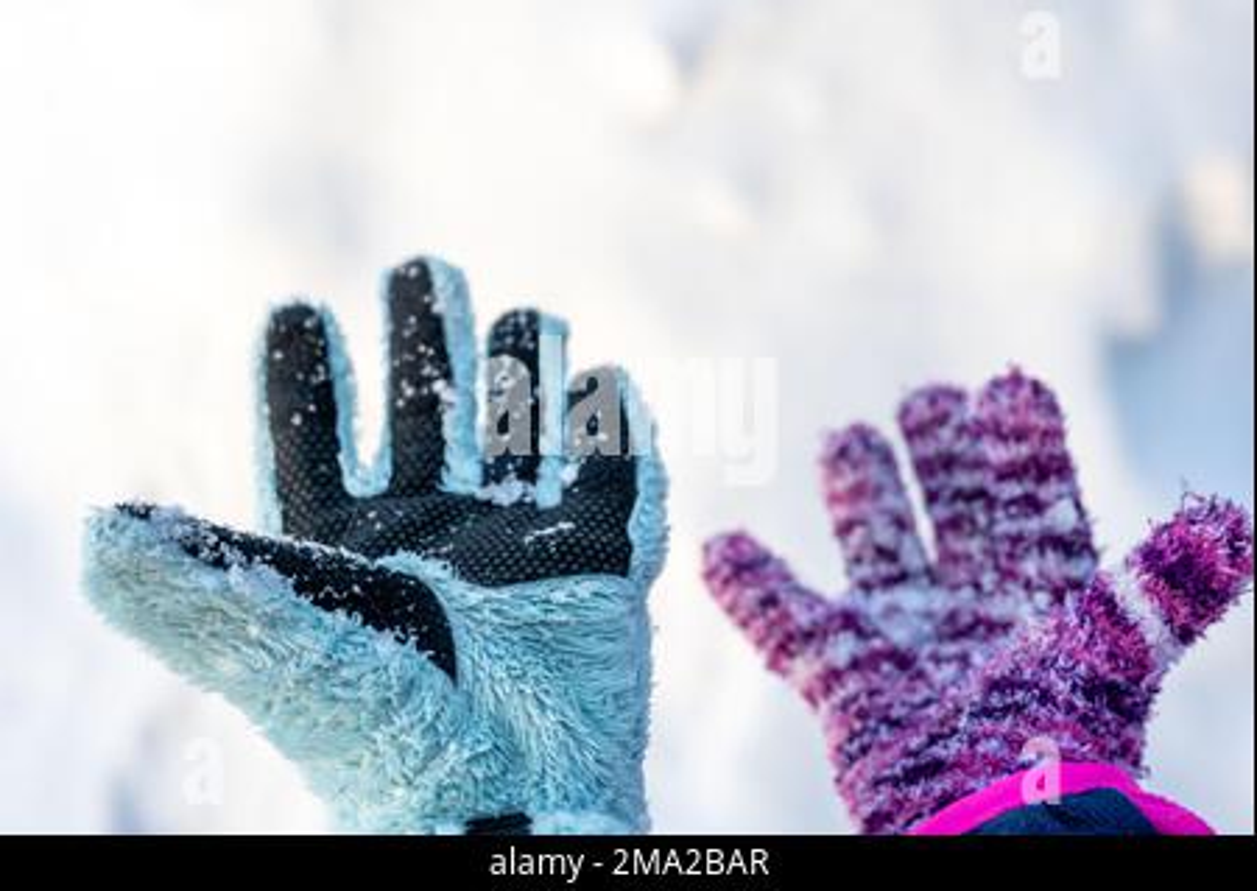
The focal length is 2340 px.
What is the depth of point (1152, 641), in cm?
70.5
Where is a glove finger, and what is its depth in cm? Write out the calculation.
Location: (244, 593)
Endpoints: (87, 571), (448, 624)
Size in pixels = √((448 - 87)² + (624 - 571)²) = 365 px
True size ≈ 9.6 cm
Depth = focal length × true size / size in pixels = 2340 × 9.6 / 365 = 61.5 cm
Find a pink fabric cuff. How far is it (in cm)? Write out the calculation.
Location: (1068, 786)
Endpoints: (909, 833), (1205, 822)
Size in pixels = √((1205 - 909)² + (833 - 822)²) = 296 px
True size ≈ 7.9 cm
Depth = focal length × true size / size in pixels = 2340 × 7.9 / 296 = 62.5 cm
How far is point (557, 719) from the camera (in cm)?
66.2
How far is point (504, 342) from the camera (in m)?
0.793
